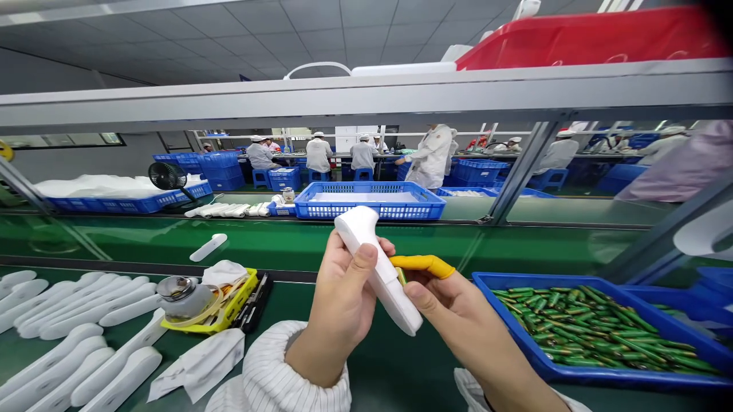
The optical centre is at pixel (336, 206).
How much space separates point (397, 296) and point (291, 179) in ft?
11.74

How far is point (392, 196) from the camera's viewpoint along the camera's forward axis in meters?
0.99

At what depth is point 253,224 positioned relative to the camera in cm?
82.5

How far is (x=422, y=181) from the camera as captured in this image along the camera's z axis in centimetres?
227.7

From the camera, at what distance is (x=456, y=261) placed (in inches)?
34.95

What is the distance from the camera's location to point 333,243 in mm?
185

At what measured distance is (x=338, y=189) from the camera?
42.71 inches

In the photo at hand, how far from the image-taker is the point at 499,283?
380 mm

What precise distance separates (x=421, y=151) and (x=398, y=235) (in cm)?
162.1

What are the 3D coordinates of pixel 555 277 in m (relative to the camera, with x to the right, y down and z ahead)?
(0.449, 0.194, 0.368)

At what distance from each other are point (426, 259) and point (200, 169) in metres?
4.80

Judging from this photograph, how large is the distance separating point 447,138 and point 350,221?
232.2 centimetres

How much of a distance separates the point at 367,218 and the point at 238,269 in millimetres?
371

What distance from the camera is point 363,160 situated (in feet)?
11.13

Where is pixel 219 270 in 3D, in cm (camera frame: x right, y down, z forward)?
(-25.6, 18.3, 38.6)

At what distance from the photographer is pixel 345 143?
4597 mm

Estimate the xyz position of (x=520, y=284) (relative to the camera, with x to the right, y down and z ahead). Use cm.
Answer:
(38.7, 21.9, 37.9)
